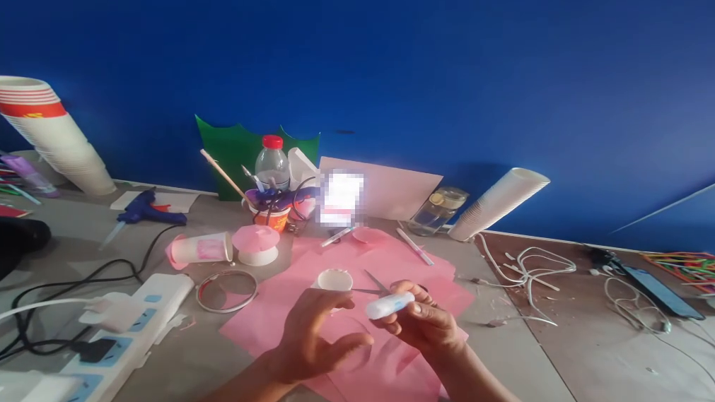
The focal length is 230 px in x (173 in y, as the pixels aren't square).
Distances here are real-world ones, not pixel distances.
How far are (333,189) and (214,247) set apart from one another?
0.263 meters

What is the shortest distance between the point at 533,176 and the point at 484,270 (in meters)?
0.272

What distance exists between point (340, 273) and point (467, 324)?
0.853ft

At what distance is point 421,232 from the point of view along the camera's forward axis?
0.585 metres

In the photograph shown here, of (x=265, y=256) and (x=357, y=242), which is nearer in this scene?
(x=265, y=256)

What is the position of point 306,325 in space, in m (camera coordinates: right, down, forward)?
(-0.048, 0.153, 0.190)

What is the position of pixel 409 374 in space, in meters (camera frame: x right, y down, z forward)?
(0.069, 0.304, 0.271)

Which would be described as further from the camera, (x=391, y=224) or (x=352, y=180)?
(x=391, y=224)

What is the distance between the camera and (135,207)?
0.410m

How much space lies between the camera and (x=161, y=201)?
1.534ft

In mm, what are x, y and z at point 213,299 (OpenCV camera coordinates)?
(-217, 195, 304)

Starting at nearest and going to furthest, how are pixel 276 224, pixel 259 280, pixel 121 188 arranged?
pixel 259 280, pixel 276 224, pixel 121 188

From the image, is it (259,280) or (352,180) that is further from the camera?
(352,180)

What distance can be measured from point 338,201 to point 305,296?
29.1cm

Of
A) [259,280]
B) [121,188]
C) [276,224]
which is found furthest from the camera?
[121,188]

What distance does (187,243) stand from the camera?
33.1cm

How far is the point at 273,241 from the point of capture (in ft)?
1.165

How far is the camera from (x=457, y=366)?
23.9cm

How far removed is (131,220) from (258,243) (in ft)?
0.949

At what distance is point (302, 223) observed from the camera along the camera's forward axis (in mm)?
506

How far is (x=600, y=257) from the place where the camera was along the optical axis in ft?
2.131

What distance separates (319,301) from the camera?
0.204 meters

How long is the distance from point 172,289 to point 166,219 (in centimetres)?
21.4
